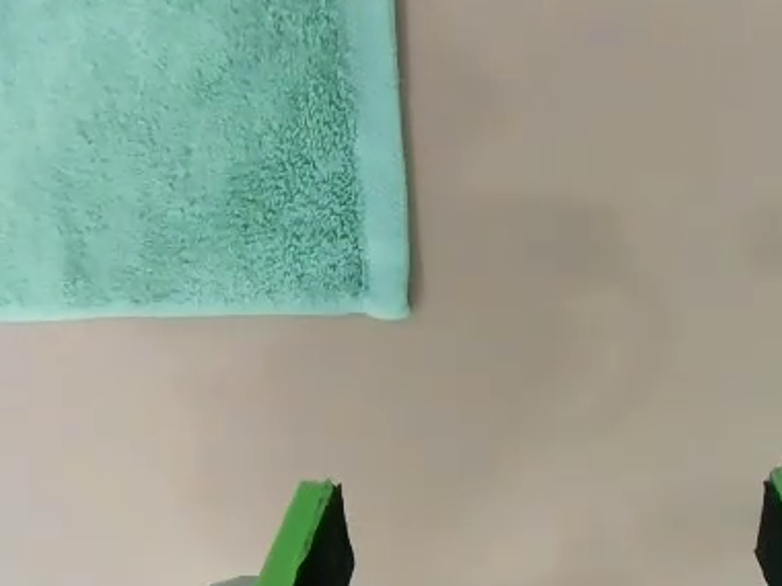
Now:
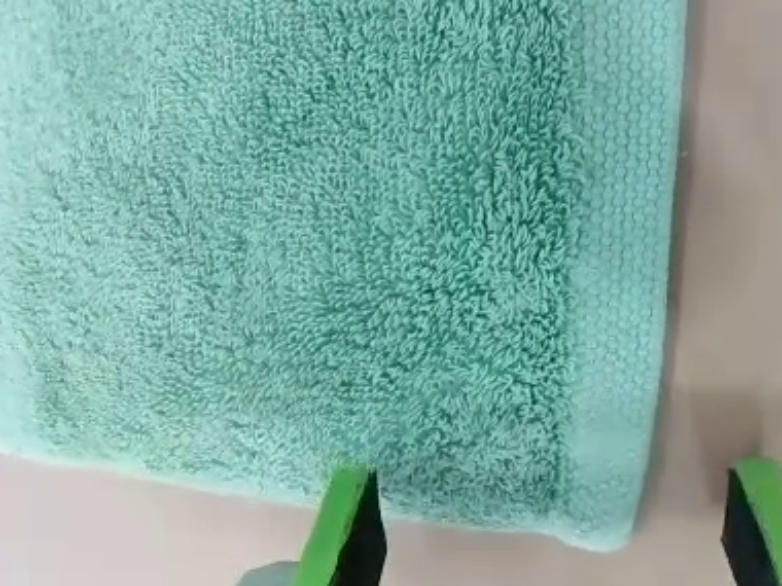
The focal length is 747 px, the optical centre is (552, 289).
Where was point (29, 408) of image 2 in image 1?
[59, 275]
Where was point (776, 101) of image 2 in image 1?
[443, 46]
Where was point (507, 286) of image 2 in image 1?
[321, 159]
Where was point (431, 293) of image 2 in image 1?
[283, 164]
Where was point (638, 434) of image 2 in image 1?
[400, 239]
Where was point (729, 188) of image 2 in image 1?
[425, 94]
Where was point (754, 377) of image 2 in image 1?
[457, 199]
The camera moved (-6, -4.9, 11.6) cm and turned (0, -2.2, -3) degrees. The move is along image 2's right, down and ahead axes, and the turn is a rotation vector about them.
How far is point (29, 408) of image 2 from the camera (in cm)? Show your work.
Same point in image 1: (59, 275)
Lens distortion: too large to triangulate
Depth ≈ 17.0 cm
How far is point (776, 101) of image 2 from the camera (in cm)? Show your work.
Same point in image 1: (443, 46)
Lens distortion: too large to triangulate
Depth ≈ 11.9 cm
